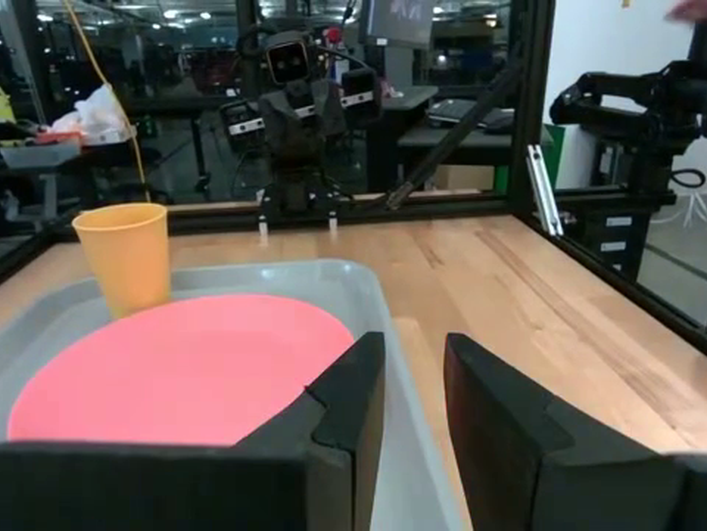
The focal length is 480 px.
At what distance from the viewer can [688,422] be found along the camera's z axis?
347mm

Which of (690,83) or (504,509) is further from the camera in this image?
(690,83)

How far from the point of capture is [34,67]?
2.752m

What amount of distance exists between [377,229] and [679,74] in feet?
1.677

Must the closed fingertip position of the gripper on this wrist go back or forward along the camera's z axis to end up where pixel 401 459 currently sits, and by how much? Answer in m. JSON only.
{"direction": "forward", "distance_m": 0.206}

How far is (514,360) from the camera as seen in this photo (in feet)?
1.399

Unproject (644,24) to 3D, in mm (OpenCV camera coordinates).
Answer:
(1407, -1166, 2250)

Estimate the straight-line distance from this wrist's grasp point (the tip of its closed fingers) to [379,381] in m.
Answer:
0.031

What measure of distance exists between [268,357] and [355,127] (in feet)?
1.022

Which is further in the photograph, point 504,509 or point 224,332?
point 224,332

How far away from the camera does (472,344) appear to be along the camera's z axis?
0.301 ft

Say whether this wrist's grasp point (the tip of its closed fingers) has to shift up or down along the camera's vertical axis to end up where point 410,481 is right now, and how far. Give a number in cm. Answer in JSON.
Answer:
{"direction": "down", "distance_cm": 11.5}

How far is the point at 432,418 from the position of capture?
35.7 cm

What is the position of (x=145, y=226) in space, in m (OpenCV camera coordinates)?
(-0.189, -0.035, 0.439)

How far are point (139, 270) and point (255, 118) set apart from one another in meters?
0.225

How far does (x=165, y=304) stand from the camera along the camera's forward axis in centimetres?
45.5

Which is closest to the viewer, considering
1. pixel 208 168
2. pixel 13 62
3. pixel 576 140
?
pixel 576 140

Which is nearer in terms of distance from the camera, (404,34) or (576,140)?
(404,34)

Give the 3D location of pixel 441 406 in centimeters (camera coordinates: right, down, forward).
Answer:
(6.8, 10.9, 36.7)

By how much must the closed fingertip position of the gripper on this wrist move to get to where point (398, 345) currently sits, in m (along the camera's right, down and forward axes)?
(0.025, 0.048, 0.296)

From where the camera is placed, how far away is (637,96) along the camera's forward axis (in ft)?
2.463

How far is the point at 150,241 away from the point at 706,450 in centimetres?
47.7

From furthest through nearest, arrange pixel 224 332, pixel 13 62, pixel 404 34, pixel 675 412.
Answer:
pixel 13 62 → pixel 404 34 → pixel 224 332 → pixel 675 412

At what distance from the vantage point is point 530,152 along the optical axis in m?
0.733

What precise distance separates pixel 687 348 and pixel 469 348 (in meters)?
0.454

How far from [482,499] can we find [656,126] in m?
0.841

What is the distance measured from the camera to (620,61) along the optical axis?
2.297 m
